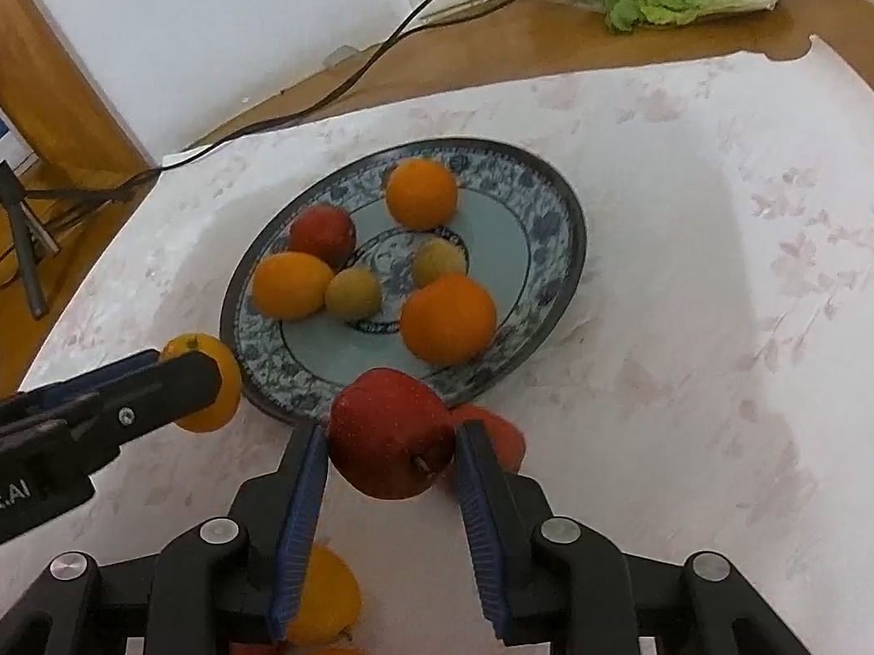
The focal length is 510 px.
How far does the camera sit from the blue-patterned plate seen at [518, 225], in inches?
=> 9.1 in
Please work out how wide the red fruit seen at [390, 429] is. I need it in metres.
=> 0.031 m
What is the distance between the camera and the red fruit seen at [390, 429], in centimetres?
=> 11.4 cm
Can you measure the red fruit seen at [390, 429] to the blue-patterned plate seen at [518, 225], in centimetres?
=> 14.6 cm
